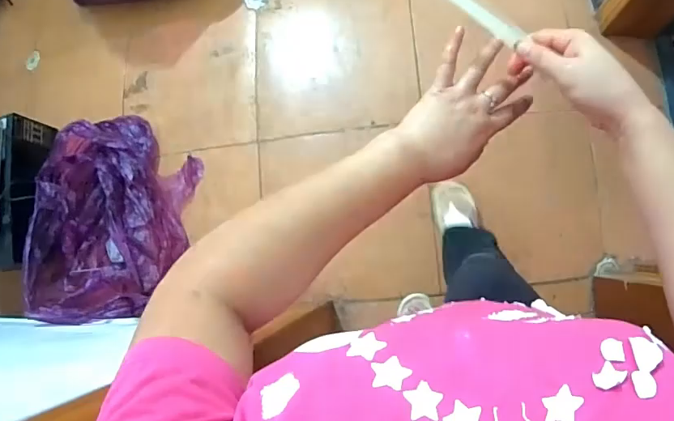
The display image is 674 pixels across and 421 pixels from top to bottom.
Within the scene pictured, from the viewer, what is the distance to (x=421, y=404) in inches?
9.68

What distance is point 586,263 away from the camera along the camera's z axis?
51.26 inches

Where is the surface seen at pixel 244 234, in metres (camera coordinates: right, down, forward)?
(-0.067, 0.017, 0.356)

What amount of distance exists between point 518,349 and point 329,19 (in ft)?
4.719

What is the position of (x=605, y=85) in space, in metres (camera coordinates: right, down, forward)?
(0.218, -0.105, 0.359)

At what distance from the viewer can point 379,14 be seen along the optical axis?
4.917 feet

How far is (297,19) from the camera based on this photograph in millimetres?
1536

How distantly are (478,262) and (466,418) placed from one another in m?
0.641

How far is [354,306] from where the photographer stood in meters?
1.407

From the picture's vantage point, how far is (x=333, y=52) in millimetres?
1509

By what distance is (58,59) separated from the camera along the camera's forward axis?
1692 mm

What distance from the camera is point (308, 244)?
381 mm

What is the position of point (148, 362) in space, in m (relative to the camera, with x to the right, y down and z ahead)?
(-0.115, 0.089, 0.274)

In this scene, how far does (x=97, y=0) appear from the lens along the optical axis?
5.184ft
